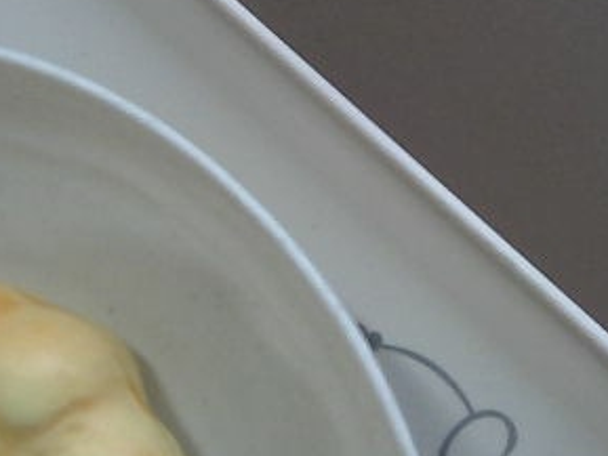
The estimated depth of point (x=192, y=381) from the camera is 19.9 centimeters.
The camera sees point (x=268, y=28) at a depth of 21.4 centimeters.
Looking at point (x=318, y=305) and point (x=396, y=17), the camera sits closer to point (x=318, y=305).
Seen from the camera, point (x=215, y=446) lies at a depth of 20.0 centimeters.
In this image, the depth of point (x=371, y=38) is roughly 20.9 centimeters.
Point (x=97, y=389) lies at roughly 18.2 centimeters from the camera.
